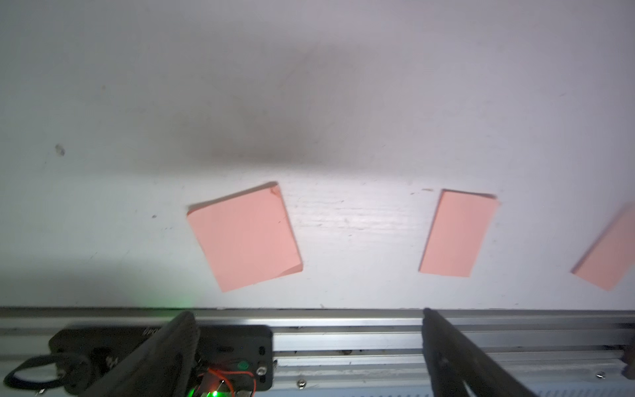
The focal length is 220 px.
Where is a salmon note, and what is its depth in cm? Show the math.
Location: (466, 211)
Opposite edges: (447, 275), (472, 193)
Apparent span = √((472 − 447)² + (275 − 193)²) = 86 px
True span ≈ 7.7 cm
Depth = focal length × true span / apparent span = 220 × 7.7 / 86 = 19.7 cm
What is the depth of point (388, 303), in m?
0.22
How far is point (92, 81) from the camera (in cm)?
15.5
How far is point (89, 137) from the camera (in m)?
0.17
